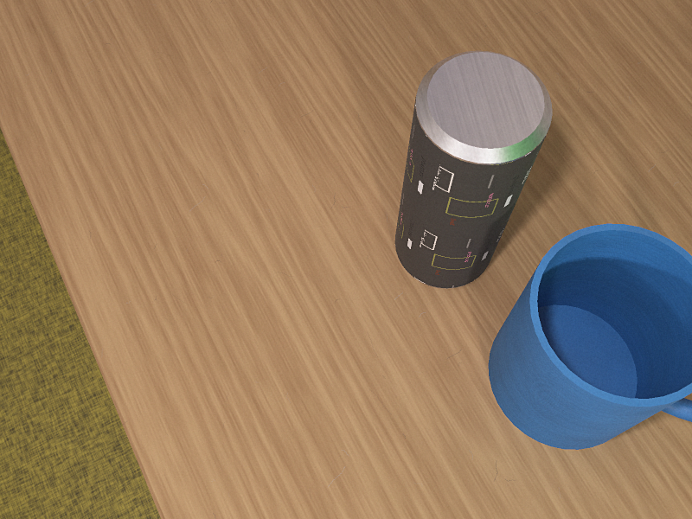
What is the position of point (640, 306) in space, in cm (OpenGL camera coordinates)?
(13.9, -2.2, -35.2)

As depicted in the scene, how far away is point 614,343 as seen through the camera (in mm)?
382

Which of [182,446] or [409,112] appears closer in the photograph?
[182,446]

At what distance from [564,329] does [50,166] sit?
30.0cm

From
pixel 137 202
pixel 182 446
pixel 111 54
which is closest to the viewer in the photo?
pixel 182 446

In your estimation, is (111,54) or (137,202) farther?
(111,54)

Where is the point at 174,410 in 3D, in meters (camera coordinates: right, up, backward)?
(-0.086, -0.075, -0.371)

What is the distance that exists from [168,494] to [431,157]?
7.96 inches

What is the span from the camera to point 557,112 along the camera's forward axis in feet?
1.458

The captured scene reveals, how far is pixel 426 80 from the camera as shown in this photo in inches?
11.47

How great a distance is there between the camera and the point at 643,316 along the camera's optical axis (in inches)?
13.93

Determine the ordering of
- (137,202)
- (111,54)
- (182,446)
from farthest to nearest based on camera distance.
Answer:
(111,54)
(137,202)
(182,446)

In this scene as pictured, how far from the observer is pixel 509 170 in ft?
0.940

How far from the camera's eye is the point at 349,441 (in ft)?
1.197

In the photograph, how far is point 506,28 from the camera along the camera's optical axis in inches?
18.51

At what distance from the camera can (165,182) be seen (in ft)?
1.390

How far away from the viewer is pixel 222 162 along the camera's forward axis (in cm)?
42.9

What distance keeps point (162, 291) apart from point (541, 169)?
0.224 meters

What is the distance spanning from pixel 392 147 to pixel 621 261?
15.4 centimetres

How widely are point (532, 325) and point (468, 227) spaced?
0.056 m

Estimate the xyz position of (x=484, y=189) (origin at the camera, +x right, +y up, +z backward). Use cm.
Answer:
(5.5, 2.8, -29.6)

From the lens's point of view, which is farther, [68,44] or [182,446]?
[68,44]

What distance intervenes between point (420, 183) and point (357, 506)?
0.156m
